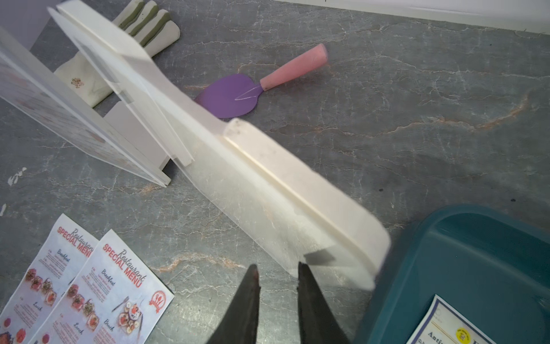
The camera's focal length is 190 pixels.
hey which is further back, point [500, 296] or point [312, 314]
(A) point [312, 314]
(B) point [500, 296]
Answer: B
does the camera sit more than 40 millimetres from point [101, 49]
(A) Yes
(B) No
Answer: A
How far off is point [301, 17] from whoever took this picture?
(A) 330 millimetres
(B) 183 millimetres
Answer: A
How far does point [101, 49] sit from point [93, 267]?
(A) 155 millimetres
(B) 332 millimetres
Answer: B
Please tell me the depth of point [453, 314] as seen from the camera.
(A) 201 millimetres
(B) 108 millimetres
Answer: A
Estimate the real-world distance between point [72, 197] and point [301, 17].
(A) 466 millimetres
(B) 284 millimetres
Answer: A
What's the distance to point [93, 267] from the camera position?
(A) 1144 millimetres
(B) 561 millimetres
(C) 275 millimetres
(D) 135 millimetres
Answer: C
